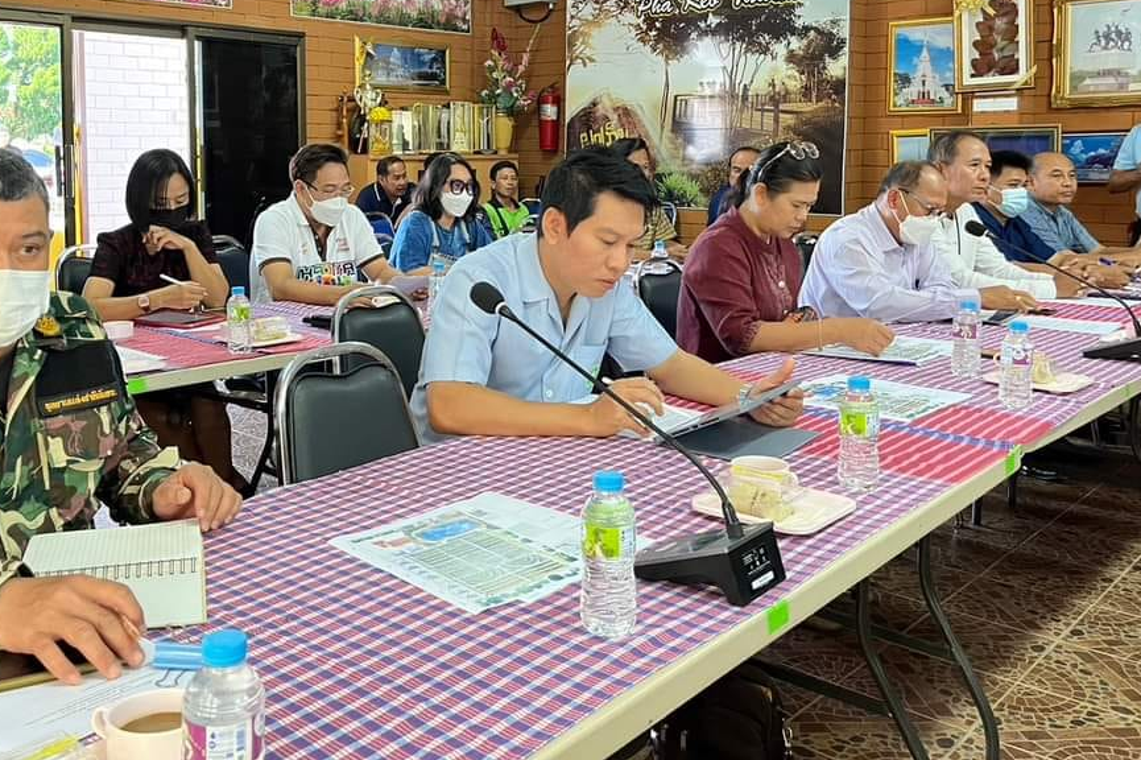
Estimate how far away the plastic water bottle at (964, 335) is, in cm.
269.0
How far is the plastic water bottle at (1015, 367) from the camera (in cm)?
241.0
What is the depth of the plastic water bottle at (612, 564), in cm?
123.7
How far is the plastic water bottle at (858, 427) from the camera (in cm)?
182.0
